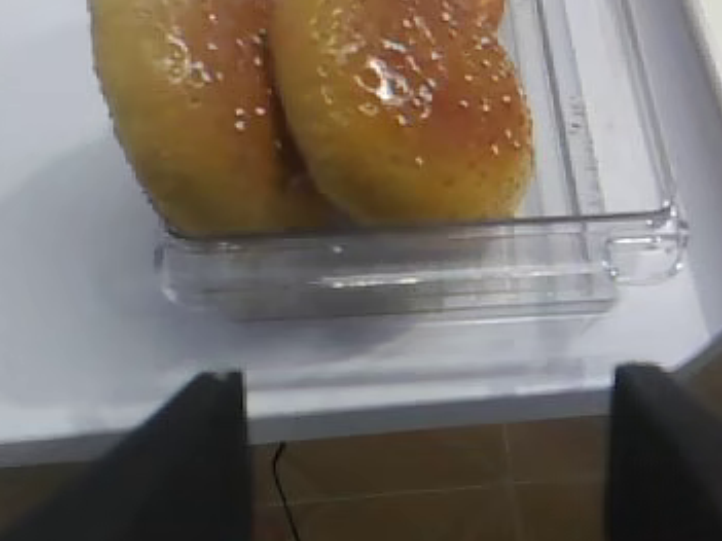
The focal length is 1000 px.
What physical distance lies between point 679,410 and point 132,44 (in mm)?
177

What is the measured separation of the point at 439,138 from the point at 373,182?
0.070ft

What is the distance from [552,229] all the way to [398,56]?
0.06 m

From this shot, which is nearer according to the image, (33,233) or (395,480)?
(33,233)

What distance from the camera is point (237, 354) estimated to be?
29.6 centimetres

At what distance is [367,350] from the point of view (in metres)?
0.29

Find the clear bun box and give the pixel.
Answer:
(583, 239)

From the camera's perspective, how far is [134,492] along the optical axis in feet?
0.29

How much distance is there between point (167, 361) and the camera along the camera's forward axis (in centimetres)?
29.6

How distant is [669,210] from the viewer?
265 millimetres

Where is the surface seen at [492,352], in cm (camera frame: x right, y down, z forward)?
(3.8, 2.4, 29.2)

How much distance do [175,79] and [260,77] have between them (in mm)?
25

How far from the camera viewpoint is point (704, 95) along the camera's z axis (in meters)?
0.34

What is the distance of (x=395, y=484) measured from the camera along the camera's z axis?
1191 millimetres

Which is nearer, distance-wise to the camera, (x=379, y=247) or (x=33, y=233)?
(x=379, y=247)

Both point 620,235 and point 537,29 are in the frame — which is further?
point 537,29

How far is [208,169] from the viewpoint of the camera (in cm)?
24.5

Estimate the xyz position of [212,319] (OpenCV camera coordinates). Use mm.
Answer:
(-44, 15, 303)
